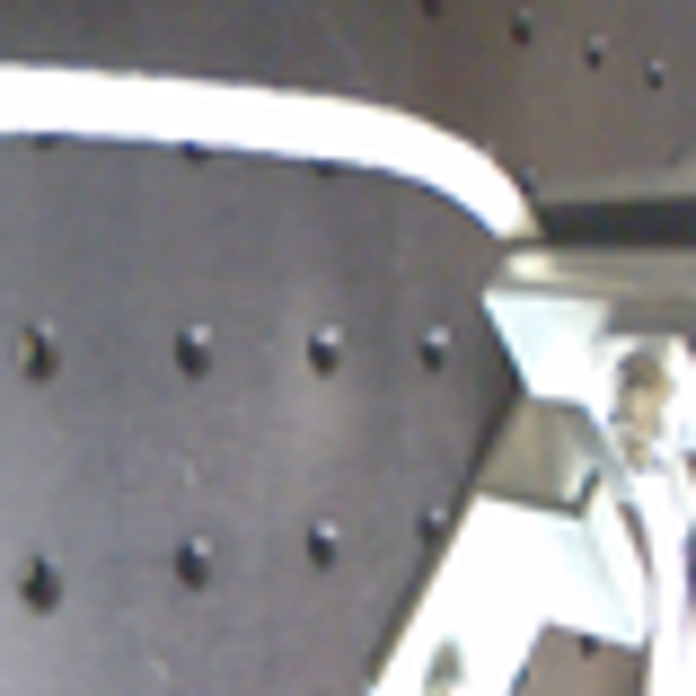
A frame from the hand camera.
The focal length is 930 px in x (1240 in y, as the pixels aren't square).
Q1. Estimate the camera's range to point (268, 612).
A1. 14.7 cm.

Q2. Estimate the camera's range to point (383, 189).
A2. 16.1 cm.

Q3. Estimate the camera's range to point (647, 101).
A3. 21.1 cm.

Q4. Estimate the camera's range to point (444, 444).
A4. 17.0 cm.

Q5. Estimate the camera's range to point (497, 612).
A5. 17.6 cm.

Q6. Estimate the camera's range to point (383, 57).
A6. 16.0 cm.

